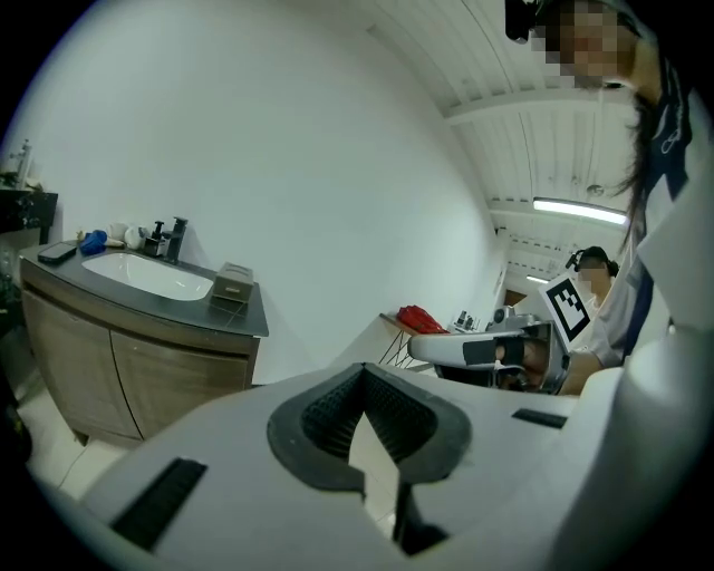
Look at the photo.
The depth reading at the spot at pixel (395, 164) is 105 cm.
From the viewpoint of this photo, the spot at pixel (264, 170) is 63 cm away.
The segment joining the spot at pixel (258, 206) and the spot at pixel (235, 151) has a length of 28 cm.
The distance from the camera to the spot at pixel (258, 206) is 66 cm.
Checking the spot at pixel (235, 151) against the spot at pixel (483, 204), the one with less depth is the spot at pixel (235, 151).
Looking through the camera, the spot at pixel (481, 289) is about 297 cm away.
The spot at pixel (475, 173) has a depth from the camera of 186 cm.
